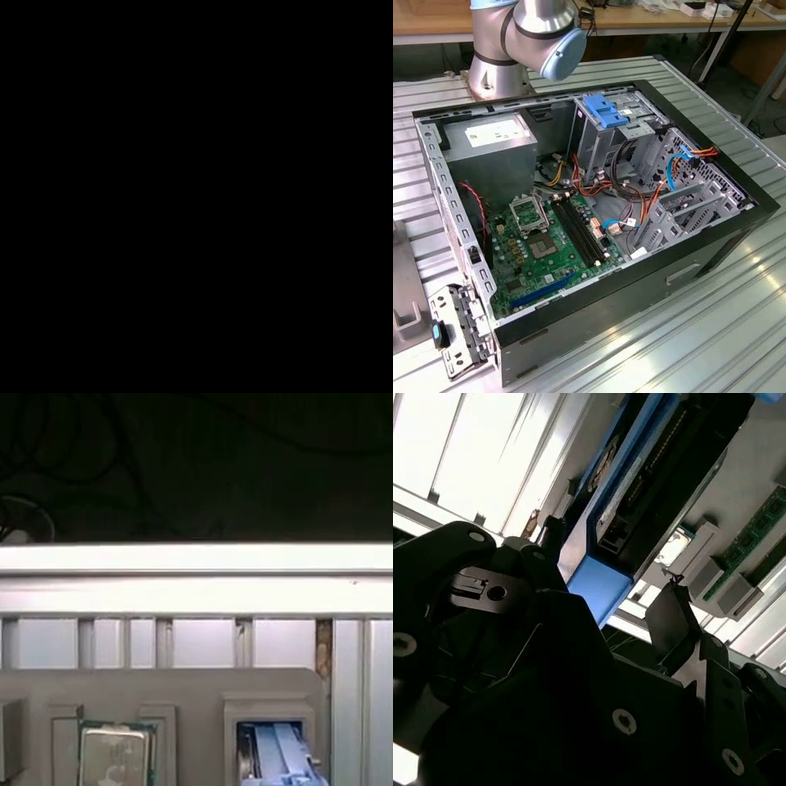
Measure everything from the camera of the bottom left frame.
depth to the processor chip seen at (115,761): 26.3 cm
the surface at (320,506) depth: 112.2 cm
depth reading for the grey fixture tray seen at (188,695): 27.4 cm
